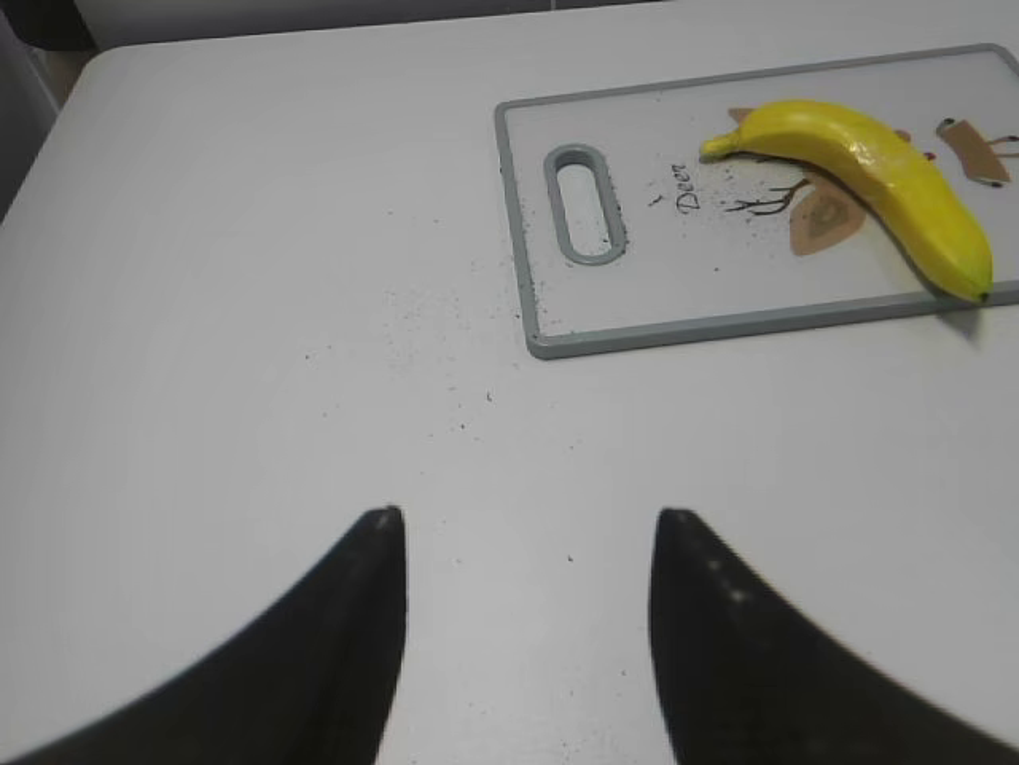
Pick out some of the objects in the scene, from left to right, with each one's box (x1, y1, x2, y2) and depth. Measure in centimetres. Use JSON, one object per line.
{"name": "white cutting board", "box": [497, 46, 1019, 359], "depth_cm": 45.0}
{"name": "yellow banana", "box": [701, 100, 992, 303], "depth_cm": 43.5}

